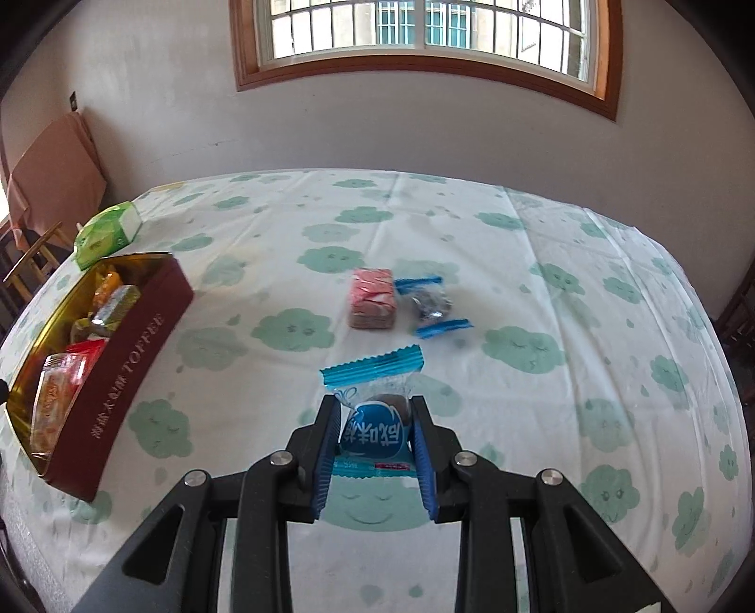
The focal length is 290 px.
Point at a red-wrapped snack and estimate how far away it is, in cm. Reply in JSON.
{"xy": [371, 296], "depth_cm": 20.7}
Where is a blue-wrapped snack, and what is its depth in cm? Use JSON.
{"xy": [373, 445], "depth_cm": 9.6}
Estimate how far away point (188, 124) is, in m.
1.000
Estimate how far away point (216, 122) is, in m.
0.987
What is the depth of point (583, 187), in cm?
83.0
